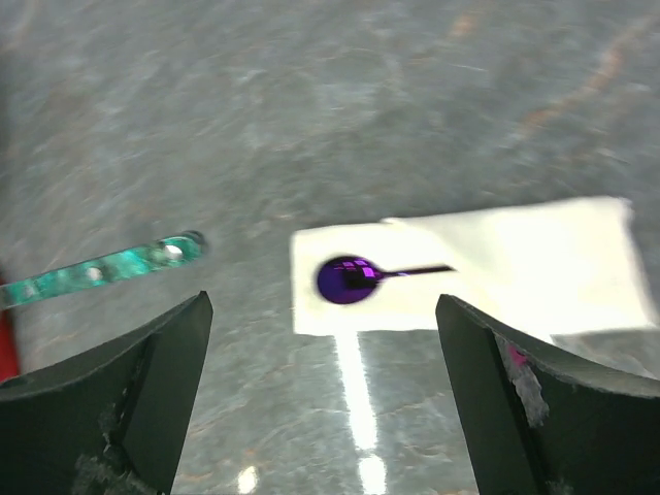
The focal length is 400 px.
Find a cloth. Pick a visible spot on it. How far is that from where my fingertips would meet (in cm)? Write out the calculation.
Where the fingertips would meet: at (322, 304), depth: about 14.9 cm
Cloth: at (553, 268), depth: about 27.1 cm
Forward = object depth - fingertip depth = 27.1 - 14.9 = 12.2 cm
Right of the fingertips: about 15.4 cm
Down from the fingertips: about -0.7 cm
Distance = sqrt(forward^2 + right^2 + down^2) = sqrt(12.2^2 + 15.4^2 + (-0.7)^2) = 19.7 cm
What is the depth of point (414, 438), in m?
0.33
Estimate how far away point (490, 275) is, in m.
0.28
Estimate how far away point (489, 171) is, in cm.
31.5
